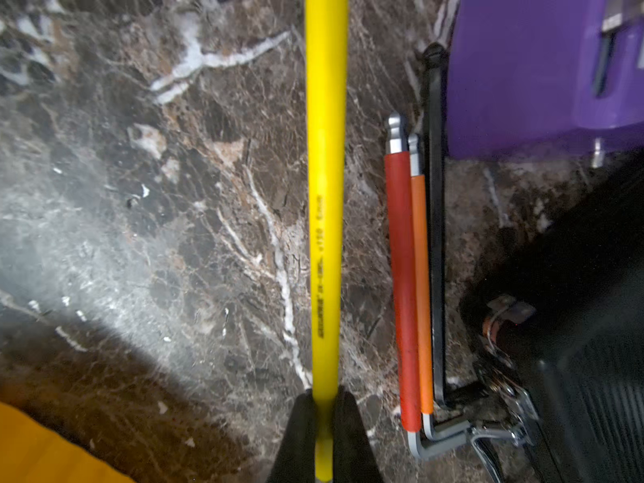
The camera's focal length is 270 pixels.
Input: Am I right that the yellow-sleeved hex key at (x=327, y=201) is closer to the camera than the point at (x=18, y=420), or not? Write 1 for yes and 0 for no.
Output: 1
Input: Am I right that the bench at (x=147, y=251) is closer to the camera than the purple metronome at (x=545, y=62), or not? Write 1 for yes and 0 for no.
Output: 0
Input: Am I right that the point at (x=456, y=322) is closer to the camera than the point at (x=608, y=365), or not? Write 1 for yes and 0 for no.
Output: 0
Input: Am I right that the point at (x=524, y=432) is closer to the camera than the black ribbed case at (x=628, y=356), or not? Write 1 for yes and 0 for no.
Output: 0
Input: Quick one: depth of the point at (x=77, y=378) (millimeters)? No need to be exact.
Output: Its depth is about 141 mm.
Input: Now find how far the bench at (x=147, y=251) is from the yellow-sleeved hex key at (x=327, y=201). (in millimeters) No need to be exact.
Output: 122 mm
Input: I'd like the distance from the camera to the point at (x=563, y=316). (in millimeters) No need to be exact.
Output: Close to 143 mm.
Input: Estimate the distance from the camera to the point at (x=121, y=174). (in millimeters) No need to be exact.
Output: 129 mm.
